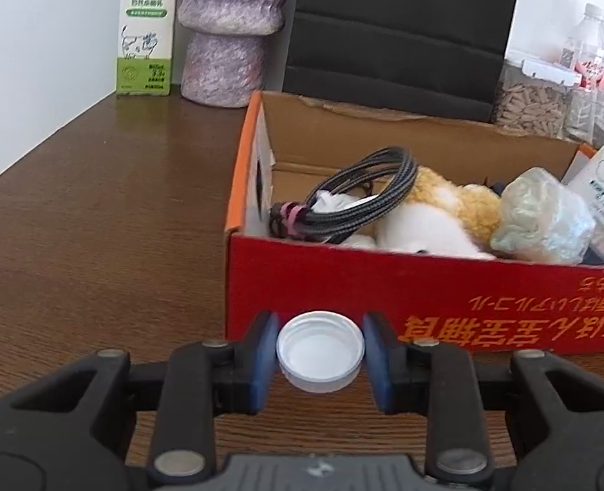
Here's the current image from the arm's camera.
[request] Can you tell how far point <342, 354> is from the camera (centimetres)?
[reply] Roughly 13 centimetres from the viewpoint.
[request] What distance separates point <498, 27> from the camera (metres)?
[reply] It's about 0.48 metres away.
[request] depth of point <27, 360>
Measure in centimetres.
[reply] Its depth is about 21 centimetres.
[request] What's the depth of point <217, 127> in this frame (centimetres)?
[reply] Approximately 51 centimetres.
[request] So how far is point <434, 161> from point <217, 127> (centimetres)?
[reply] Roughly 24 centimetres.
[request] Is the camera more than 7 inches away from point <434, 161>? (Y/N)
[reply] Y
